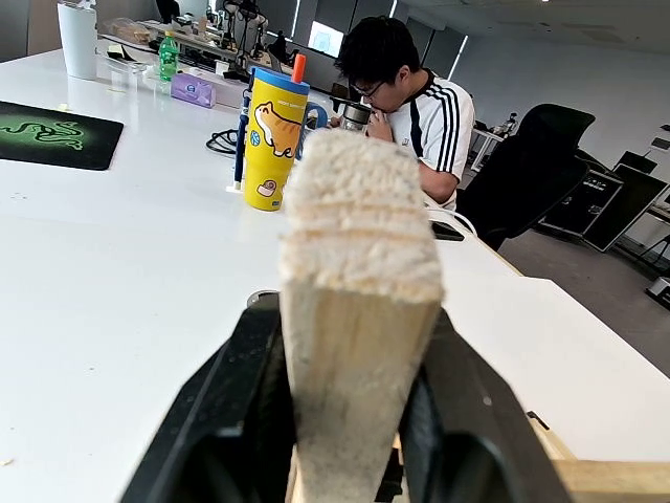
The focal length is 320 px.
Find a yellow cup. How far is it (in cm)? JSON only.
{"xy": [280, 107], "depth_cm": 47.9}
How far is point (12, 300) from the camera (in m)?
0.28
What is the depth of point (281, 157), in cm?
52.5
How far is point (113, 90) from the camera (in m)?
0.89
